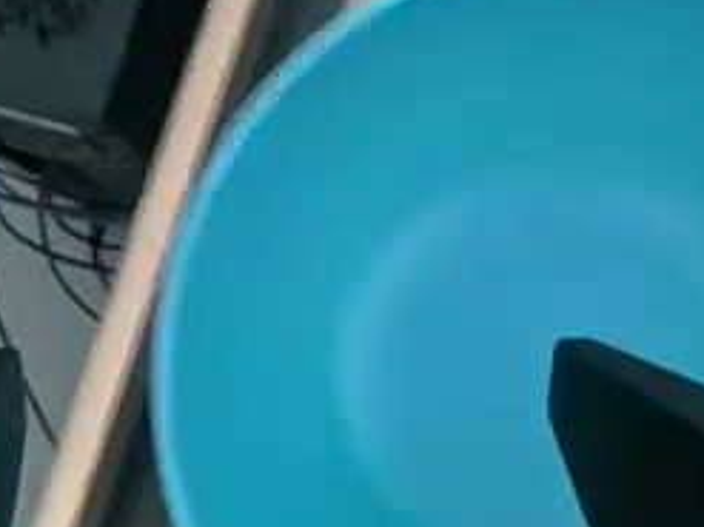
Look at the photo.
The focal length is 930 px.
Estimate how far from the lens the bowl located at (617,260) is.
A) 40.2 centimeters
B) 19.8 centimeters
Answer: B) 19.8 centimeters
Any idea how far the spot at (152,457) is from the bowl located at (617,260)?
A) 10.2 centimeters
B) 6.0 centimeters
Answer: A) 10.2 centimeters
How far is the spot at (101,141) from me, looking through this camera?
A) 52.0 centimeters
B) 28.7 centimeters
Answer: A) 52.0 centimeters
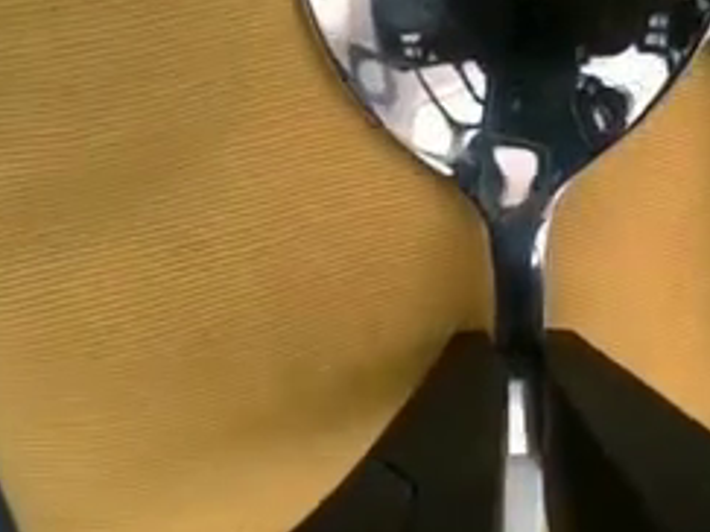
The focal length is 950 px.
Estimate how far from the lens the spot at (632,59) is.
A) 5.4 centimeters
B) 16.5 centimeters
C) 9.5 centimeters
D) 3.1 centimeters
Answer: C) 9.5 centimeters
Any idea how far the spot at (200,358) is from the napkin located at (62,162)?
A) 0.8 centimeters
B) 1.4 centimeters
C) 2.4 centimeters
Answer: C) 2.4 centimeters
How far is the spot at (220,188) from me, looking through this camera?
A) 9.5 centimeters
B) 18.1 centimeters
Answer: A) 9.5 centimeters
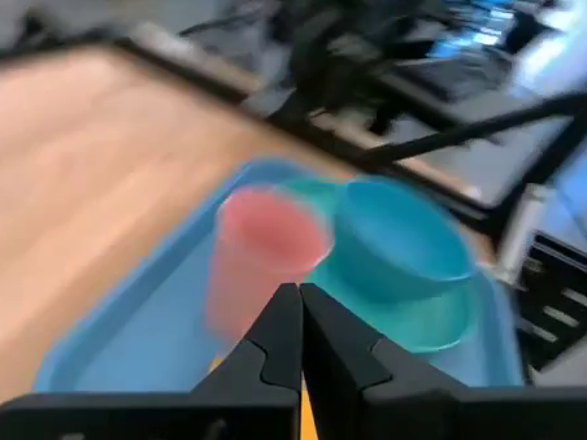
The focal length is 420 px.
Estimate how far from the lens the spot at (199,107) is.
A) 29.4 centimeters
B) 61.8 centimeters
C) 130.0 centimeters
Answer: B) 61.8 centimeters
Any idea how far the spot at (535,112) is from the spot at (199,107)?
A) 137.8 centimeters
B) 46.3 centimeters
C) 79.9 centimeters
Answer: B) 46.3 centimeters
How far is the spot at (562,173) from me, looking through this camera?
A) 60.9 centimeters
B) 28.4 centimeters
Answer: A) 60.9 centimeters
